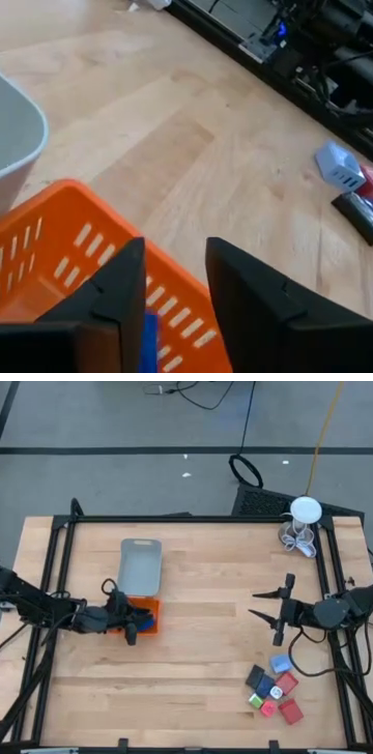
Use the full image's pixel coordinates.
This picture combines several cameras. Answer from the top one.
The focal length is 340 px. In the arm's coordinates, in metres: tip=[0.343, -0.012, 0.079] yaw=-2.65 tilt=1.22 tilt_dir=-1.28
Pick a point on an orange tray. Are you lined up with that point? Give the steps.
Orange tray: pixel (33, 263)
Spot straight below the gripper: (79, 342)
Offset right in the picture ~ -0.033 m
Offset up in the picture ~ 0.025 m
Picture right, in the arm's axes = (cos(yaw), sin(yaw)) = (cos(-2.65), sin(-2.65)) = (-0.882, -0.472)
Picture up, in the arm's axes = (-sin(yaw), cos(yaw)) = (0.472, -0.882)
Move = offset right * picture right + offset up * picture up = -0.033 * (-0.882, -0.472) + 0.025 * (0.472, -0.882) = (0.041, -0.006) m
Goal = tip + move = (0.343, -0.012) + (0.041, -0.006) = (0.384, -0.018) m
Length of the move = sqrt(0.041**2 + (-0.006)**2) = 0.041 m
Lined up (within 0.02 m)? 0.041 >= 0.02, so no
